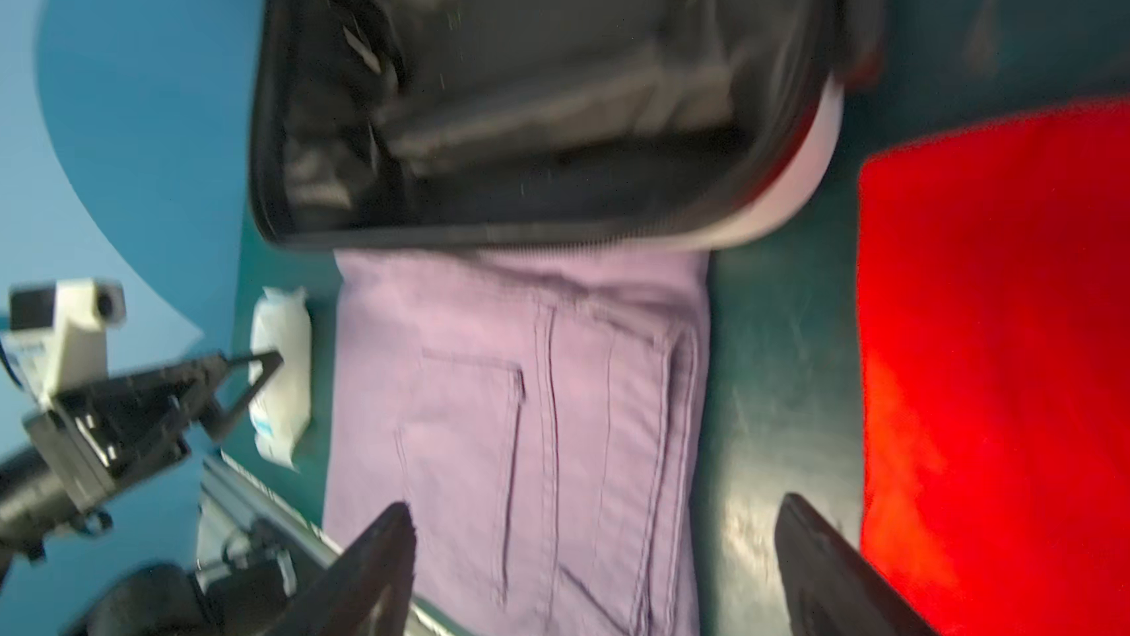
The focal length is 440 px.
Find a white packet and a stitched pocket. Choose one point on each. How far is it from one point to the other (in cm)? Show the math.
White packet: pixel (280, 411), depth ≈ 45.0 cm
Stitched pocket: pixel (460, 428), depth ≈ 29.6 cm
Difference across the image ≈ 22.8 cm
Depth difference = 45.0 - 29.6 = 15.4 cm
Straight-line distance = √(difference across the image² + depth difference²) = √(22.8² + 15.4²) = 27.5 cm
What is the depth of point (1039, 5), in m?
0.162
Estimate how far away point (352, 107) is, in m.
0.356
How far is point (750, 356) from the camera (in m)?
0.213
